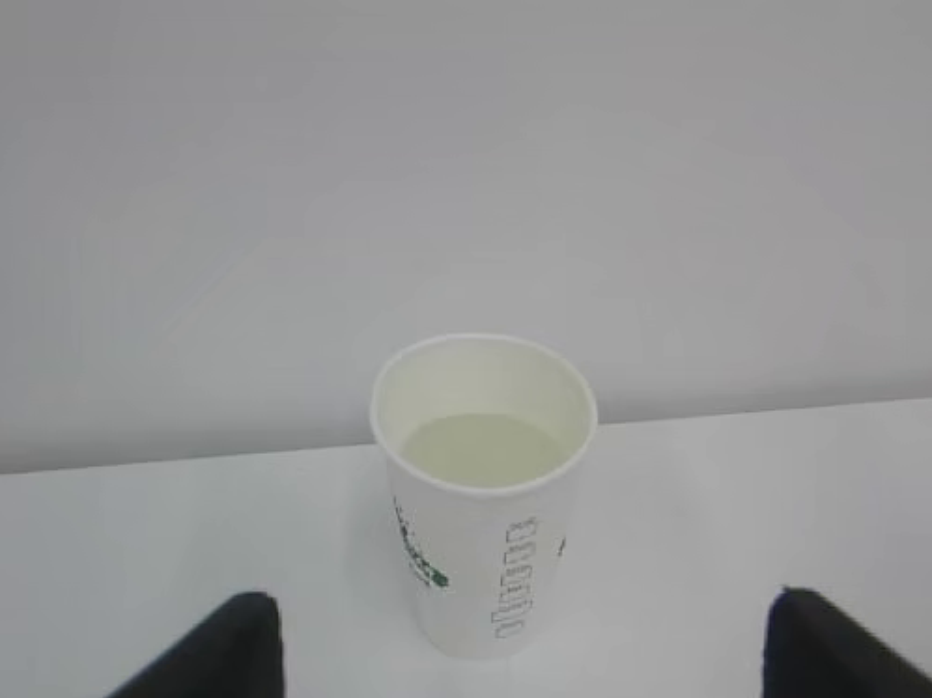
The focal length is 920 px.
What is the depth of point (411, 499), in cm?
32.0
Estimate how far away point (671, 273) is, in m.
0.47
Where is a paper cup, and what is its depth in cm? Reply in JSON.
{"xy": [482, 545], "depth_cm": 32.5}
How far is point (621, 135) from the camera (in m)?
0.41
